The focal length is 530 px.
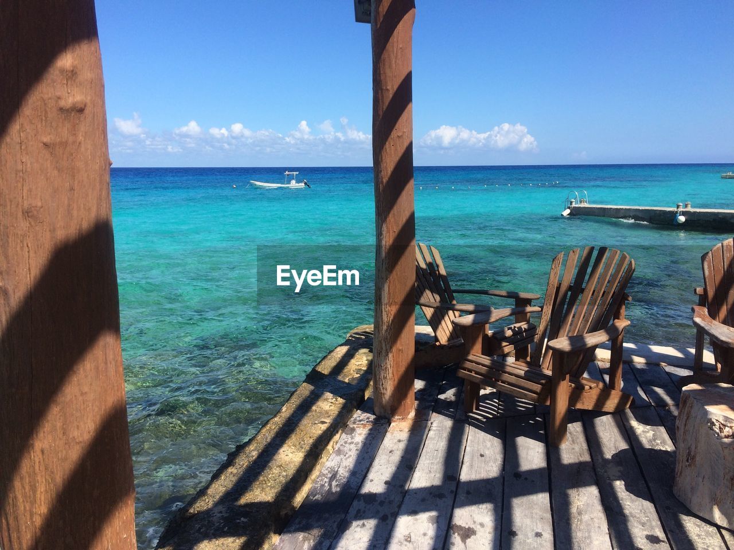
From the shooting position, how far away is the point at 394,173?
9.12 feet

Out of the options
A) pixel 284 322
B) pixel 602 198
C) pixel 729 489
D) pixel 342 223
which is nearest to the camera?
pixel 729 489

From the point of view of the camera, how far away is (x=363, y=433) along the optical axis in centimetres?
289

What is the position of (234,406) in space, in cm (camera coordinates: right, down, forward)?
(-118, 117, 472)

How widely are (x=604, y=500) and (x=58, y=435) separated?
2098 millimetres

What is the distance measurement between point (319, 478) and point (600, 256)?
7.43ft

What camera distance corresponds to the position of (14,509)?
1.04m

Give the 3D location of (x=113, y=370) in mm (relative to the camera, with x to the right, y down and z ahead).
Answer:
(-538, 204, 1121)

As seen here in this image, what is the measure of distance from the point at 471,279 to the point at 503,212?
16752 millimetres

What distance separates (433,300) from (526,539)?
2059mm

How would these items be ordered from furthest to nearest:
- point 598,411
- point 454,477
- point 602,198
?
point 602,198, point 598,411, point 454,477

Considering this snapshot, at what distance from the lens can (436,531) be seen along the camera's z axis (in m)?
2.05

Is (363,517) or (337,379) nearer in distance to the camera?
(363,517)

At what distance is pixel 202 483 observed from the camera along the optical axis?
360 cm

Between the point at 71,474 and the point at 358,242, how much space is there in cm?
1573

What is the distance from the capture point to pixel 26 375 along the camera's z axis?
3.29 ft

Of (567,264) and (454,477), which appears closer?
(454,477)

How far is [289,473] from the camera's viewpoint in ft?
7.84

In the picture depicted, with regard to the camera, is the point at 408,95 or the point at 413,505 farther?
the point at 408,95

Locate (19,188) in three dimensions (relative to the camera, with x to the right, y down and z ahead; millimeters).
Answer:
(-633, -157, 964)

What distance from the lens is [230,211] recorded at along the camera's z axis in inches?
1124

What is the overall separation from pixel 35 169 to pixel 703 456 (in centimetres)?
244

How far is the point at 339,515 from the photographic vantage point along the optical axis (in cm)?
218
